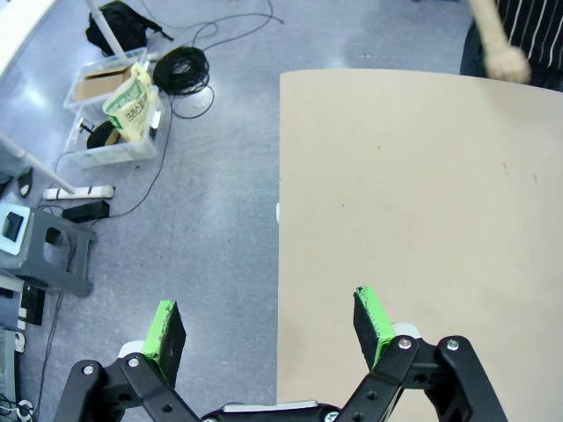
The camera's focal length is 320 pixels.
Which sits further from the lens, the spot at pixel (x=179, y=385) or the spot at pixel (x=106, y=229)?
spot at pixel (x=106, y=229)
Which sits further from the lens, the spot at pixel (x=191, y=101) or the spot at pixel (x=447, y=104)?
spot at pixel (x=191, y=101)
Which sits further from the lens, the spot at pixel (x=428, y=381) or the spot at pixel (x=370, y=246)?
spot at pixel (x=370, y=246)
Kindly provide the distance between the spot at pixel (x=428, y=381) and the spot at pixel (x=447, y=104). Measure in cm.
44.2
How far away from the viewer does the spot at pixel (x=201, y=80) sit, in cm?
173.7
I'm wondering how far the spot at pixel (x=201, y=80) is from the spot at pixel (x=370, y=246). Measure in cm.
171.0
